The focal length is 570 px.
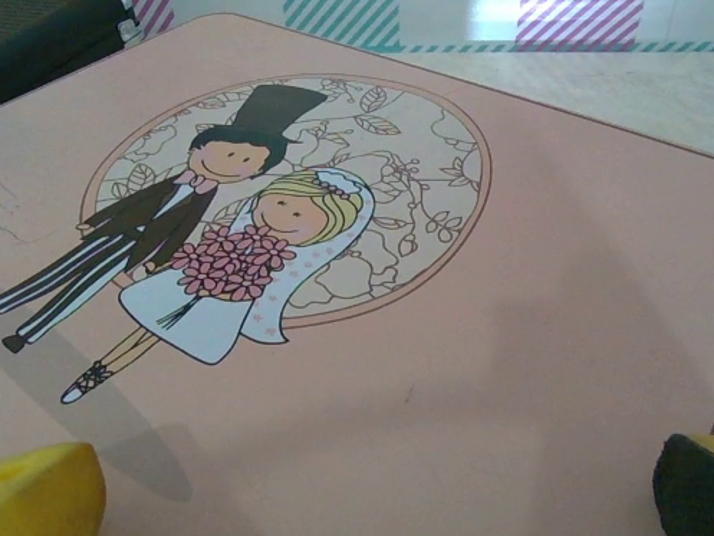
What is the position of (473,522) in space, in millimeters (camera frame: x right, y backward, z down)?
(21, -102, 46)

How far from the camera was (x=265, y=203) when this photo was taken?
168 mm

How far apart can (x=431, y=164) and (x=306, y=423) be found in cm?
9.6

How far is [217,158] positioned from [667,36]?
0.38 metres

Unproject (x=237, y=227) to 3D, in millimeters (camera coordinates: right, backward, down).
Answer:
(-34, -161, -11)

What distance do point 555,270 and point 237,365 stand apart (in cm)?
8.2

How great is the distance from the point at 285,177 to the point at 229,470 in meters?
0.10

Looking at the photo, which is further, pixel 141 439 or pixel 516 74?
pixel 516 74

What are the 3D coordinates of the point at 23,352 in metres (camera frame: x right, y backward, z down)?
(-0.078, -0.133, 0.020)

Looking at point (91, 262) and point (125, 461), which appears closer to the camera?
point (125, 461)

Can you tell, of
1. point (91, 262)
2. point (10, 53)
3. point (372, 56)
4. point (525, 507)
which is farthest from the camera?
point (10, 53)

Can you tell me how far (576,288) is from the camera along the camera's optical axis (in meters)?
0.14

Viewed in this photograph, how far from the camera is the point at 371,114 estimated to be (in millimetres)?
201

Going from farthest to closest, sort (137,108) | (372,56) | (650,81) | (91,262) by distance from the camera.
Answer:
1. (650,81)
2. (372,56)
3. (137,108)
4. (91,262)

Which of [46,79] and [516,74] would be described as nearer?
[46,79]

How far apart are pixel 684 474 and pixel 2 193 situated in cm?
19.3

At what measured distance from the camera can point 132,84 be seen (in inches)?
8.78

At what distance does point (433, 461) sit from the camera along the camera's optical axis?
11.0cm

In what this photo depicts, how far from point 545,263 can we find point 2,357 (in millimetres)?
134

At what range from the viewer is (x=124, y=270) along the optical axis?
15.1 cm

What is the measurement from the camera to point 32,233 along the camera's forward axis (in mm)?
163

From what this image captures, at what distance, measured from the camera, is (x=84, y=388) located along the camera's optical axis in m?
0.12

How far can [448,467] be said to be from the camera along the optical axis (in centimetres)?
10.9
